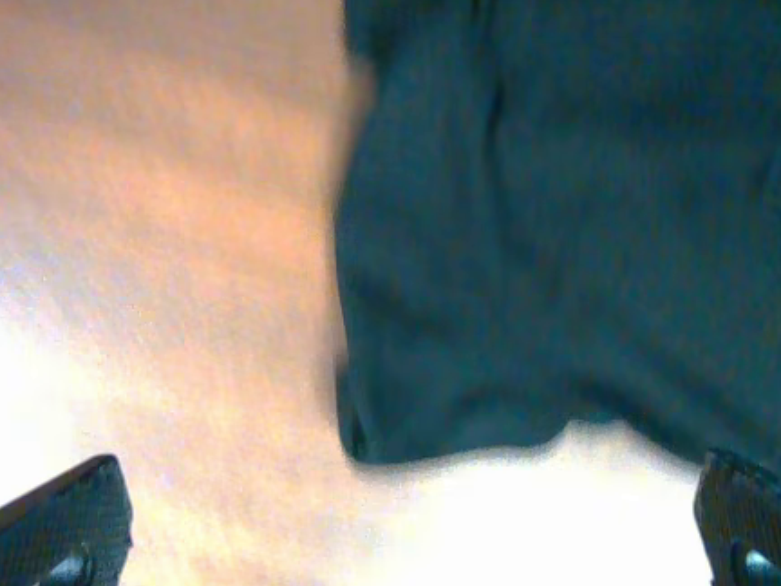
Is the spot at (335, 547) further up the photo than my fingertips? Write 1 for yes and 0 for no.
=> 0
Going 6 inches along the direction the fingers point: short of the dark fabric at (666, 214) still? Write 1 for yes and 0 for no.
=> 1
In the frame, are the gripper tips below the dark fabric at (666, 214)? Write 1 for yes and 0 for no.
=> 1
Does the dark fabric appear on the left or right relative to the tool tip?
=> Right
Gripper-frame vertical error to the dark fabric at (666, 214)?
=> Down 1.8 inches
